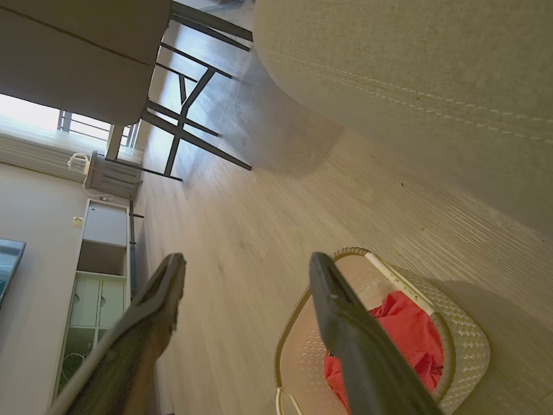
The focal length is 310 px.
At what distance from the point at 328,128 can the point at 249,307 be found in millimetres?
583

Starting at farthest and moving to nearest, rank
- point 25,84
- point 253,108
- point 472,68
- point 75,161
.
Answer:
point 75,161
point 253,108
point 25,84
point 472,68

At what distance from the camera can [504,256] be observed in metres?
0.441

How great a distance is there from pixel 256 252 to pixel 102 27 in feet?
2.501

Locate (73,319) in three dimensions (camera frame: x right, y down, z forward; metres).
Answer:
(-1.142, 0.632, 1.614)

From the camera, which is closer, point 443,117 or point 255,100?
point 443,117

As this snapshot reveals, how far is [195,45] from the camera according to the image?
6.811 feet

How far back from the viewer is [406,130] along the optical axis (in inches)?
9.54

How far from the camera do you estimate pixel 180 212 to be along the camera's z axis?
6.115 feet

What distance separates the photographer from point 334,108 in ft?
1.088

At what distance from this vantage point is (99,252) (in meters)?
2.258

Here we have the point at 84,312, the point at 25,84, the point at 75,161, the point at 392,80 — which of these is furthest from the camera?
the point at 75,161

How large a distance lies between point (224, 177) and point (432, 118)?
121.0cm

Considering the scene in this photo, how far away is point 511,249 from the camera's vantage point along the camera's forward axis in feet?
1.433

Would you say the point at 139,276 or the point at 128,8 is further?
the point at 139,276

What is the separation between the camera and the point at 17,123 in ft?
9.587

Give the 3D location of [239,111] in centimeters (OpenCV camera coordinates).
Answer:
(-16.9, -43.7, 138.9)

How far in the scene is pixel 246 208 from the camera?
112.4 cm

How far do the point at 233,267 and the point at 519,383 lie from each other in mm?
856

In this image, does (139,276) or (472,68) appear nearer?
(472,68)

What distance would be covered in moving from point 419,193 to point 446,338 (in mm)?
300

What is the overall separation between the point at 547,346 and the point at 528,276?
0.271 feet

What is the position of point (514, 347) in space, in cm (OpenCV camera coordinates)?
(29.7, 17.5, 40.5)
